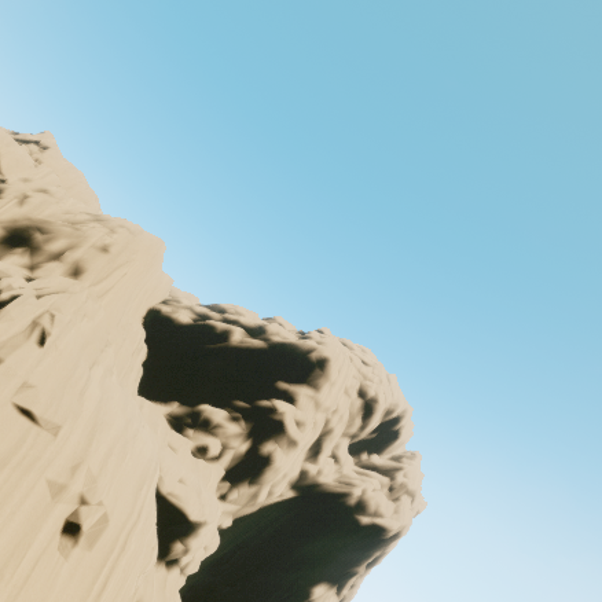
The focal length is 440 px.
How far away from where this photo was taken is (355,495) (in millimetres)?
37058

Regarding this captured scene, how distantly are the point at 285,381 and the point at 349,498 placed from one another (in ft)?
37.2

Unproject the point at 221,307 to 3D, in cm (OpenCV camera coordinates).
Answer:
(-717, 45, 3908)

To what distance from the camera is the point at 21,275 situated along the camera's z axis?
1998 cm

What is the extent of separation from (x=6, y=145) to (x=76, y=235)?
13.3 metres

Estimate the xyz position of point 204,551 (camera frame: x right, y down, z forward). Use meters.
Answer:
(-5.95, 14.99, 27.57)

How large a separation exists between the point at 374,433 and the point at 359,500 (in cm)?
679

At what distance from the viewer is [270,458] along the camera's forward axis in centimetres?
3146

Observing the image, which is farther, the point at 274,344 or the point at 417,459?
the point at 417,459

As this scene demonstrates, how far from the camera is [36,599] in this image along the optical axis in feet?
45.4

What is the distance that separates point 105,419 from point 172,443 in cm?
925

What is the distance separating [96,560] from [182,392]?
51.8ft

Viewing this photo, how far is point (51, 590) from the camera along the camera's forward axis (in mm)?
14331

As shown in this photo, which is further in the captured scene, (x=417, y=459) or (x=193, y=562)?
(x=417, y=459)

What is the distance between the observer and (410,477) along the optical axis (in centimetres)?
4185

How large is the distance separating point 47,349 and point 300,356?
69.5 feet

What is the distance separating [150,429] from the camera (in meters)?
22.8

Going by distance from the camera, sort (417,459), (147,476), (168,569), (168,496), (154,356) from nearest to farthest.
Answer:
(147,476) → (168,496) → (168,569) → (154,356) → (417,459)

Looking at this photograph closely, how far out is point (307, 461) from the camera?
36666 mm

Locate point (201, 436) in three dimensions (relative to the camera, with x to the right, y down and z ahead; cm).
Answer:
(-647, 855, 2864)

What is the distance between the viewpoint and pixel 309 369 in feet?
115

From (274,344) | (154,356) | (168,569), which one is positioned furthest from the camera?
(274,344)

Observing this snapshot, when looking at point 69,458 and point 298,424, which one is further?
point 298,424
